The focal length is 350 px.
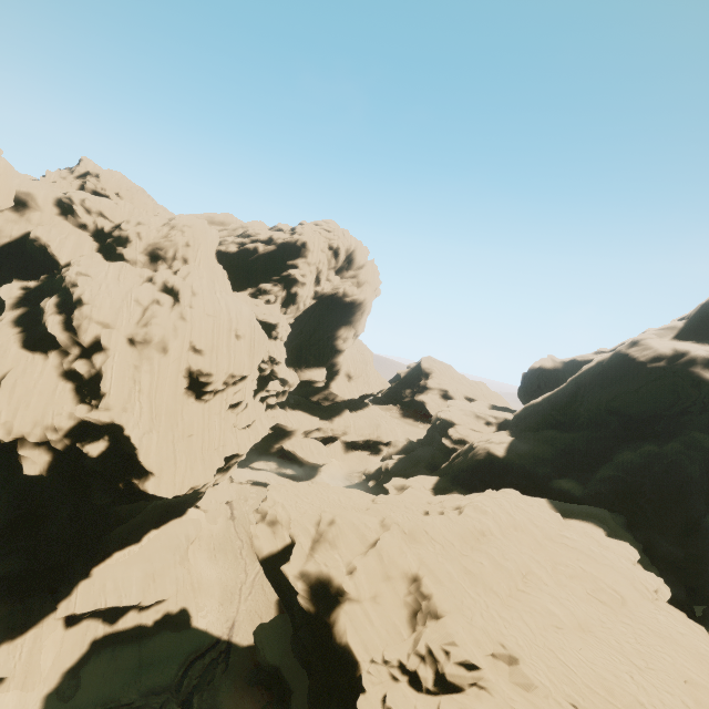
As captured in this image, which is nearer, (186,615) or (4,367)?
(4,367)

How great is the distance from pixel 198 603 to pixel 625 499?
4773cm

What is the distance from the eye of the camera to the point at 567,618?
21891mm

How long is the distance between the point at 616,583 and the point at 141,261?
57764 millimetres

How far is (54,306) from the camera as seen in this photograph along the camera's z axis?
3744cm

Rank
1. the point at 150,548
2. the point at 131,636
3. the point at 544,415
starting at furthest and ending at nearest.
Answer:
the point at 544,415, the point at 150,548, the point at 131,636

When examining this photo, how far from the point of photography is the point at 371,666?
19.3 m

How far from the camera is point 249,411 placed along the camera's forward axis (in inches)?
2066

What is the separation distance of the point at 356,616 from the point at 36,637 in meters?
31.6

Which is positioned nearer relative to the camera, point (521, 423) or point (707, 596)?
point (707, 596)

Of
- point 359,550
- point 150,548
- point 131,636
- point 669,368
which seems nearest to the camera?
point 359,550

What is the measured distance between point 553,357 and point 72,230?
80162 millimetres

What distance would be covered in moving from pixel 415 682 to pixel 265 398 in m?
49.0

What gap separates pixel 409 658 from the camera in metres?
19.4

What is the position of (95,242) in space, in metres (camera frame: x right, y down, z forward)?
(-34.45, -14.98, 47.22)

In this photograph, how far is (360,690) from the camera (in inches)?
734

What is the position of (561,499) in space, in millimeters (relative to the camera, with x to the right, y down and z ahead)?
(22202, 15535, 38094)

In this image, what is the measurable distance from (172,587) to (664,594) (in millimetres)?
46214

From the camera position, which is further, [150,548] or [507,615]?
[150,548]

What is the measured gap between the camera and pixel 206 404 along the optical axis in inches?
1646

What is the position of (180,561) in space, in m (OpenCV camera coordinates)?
(-21.90, 25.94, 44.50)

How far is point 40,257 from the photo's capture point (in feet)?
143

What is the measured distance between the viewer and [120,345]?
3666cm
